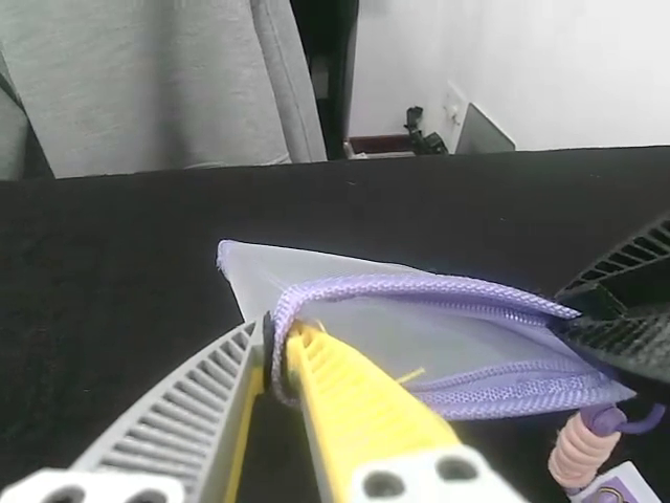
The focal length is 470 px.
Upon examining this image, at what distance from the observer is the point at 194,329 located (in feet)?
0.979

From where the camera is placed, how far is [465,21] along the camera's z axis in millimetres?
1301

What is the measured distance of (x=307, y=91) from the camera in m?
0.674

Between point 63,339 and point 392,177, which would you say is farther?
point 392,177

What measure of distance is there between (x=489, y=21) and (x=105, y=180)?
1106 mm

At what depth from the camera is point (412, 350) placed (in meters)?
0.146

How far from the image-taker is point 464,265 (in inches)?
13.88

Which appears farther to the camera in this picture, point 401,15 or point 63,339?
point 401,15

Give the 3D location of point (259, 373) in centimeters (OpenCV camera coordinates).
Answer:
(-1.5, 3.1, 11.4)

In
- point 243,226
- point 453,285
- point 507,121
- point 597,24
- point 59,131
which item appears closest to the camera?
point 453,285

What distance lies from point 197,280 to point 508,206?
264 millimetres

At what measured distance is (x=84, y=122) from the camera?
53.0cm

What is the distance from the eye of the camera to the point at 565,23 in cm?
94.7

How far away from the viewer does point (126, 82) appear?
537 mm

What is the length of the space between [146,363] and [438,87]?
1428 mm

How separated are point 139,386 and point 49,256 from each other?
0.458 ft

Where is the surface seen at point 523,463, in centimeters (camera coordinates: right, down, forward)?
(10.1, 11.0, 24.0)

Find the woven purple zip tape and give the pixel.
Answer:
[419, 288]
